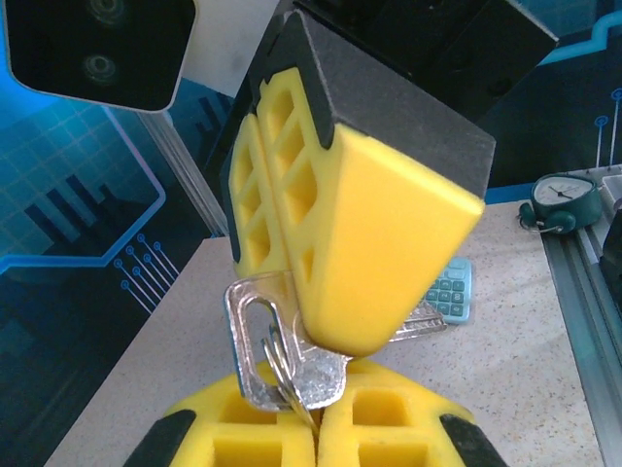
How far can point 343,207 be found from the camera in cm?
6.2

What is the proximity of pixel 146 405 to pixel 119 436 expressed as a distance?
52mm

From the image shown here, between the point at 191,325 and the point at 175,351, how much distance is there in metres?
0.056

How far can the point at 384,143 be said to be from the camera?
0.064 m

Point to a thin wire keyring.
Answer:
(279, 368)

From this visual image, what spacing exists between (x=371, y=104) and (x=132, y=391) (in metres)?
0.678

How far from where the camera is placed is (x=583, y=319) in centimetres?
44.6

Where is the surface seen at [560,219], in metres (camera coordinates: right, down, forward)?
(0.354, -0.019, 0.532)

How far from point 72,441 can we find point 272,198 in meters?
0.685

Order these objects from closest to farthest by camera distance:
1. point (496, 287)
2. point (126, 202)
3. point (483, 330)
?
point (483, 330) → point (496, 287) → point (126, 202)

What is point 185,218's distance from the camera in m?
0.875

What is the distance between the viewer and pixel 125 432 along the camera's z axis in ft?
1.801

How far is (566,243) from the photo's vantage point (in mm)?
541

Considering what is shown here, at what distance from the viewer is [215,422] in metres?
0.060

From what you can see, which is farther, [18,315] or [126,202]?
[126,202]

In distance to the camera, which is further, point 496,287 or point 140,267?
point 140,267

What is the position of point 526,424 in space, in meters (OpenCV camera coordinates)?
(0.219, 0.194, 0.380)

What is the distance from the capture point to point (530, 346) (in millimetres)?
440
